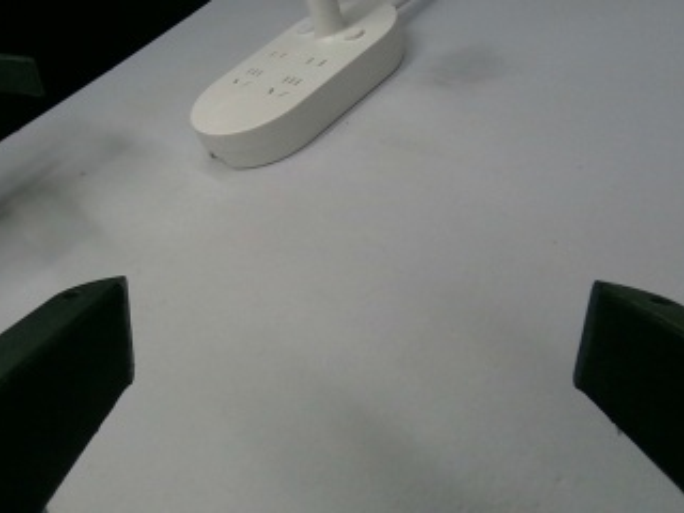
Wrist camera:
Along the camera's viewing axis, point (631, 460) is 15.0 centimetres out.
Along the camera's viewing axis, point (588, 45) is 29.6 centimetres out.
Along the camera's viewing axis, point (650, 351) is 7.6 centimetres out.
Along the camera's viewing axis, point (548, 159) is 24.3 centimetres out.
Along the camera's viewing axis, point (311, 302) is 22.6 centimetres out.
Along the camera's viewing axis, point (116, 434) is 20.6 centimetres out.
